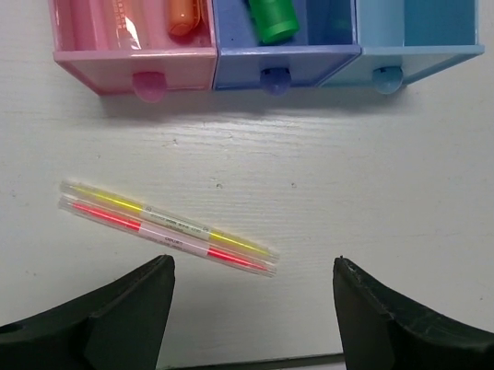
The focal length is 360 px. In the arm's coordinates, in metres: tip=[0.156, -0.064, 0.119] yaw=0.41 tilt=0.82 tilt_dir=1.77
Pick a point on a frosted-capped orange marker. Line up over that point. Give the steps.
Frosted-capped orange marker: at (184, 14)
Spot straight below the gripper: (224, 233)
Error right in the image ≈ -0.026 m
Error up in the image ≈ 0.137 m
Image right, in the arm's axes = (cos(yaw), sin(yaw)) = (cos(0.41), sin(0.41)) = (0.917, 0.399)
Image up, in the arm's axes = (-sin(yaw), cos(yaw)) = (-0.399, 0.917)
Move = error right · image right + error up · image up = -0.026 · (0.917, 0.399) + 0.137 · (-0.399, 0.917) = (-0.079, 0.115) m
Target = tip + move = (0.156, -0.064) + (-0.079, 0.115) = (0.077, 0.051) m
Length of the move = √((-0.079)² + 0.115²) = 0.140 m
Lined up before the move (within 0.02 m)? 0.140 ≥ 0.02, so no
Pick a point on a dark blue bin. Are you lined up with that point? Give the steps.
Dark blue bin: at (295, 68)
Spot straight below the gripper: (224, 233)
Error right in the image ≈ 0.038 m
Error up in the image ≈ 0.101 m
Image right, in the arm's axes = (cos(yaw), sin(yaw)) = (cos(0.41), sin(0.41)) = (0.917, 0.399)
Image up, in the arm's axes = (-sin(yaw), cos(yaw)) = (-0.399, 0.917)
Move = error right · image right + error up · image up = 0.038 · (0.917, 0.399) + 0.101 · (-0.399, 0.917) = (-0.005, 0.108) m
Target = tip + move = (0.156, -0.064) + (-0.005, 0.108) = (0.151, 0.044) m
Length of the move = √((-0.005)² + 0.108²) = 0.108 m
Lined up (within 0.02 m)? 0.108 ≥ 0.02, so no
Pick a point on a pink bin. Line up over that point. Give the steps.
Pink bin: at (168, 63)
Spot straight below the gripper: (224, 233)
Error right in the image ≈ -0.034 m
Error up in the image ≈ 0.094 m
Image right, in the arm's axes = (cos(yaw), sin(yaw)) = (cos(0.41), sin(0.41)) = (0.917, 0.399)
Image up, in the arm's axes = (-sin(yaw), cos(yaw)) = (-0.399, 0.917)
Move = error right · image right + error up · image up = -0.034 · (0.917, 0.399) + 0.094 · (-0.399, 0.917) = (-0.069, 0.073) m
Target = tip + move = (0.156, -0.064) + (-0.069, 0.073) = (0.087, 0.009) m
Length of the move = √((-0.069)² + 0.073²) = 0.100 m
Lined up before the move (within 0.02 m)? 0.100 ≥ 0.02, so no
